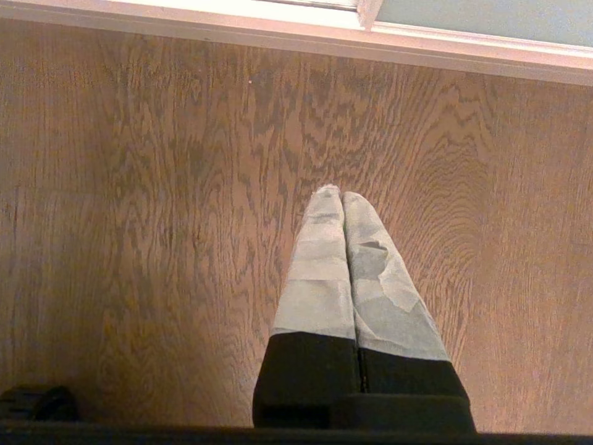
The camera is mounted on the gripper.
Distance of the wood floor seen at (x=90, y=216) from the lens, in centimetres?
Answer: The wood floor seen at (x=90, y=216) sits 54.1 cm from the camera.
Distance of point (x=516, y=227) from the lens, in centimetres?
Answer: Point (x=516, y=227) sits 54.7 cm from the camera.
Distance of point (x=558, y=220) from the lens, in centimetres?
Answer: Point (x=558, y=220) sits 54.8 cm from the camera.
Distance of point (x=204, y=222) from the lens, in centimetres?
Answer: Point (x=204, y=222) sits 54.2 cm from the camera.
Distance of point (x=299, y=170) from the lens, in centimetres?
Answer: Point (x=299, y=170) sits 53.6 cm from the camera.
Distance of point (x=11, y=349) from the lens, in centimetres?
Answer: Point (x=11, y=349) sits 55.6 cm from the camera.
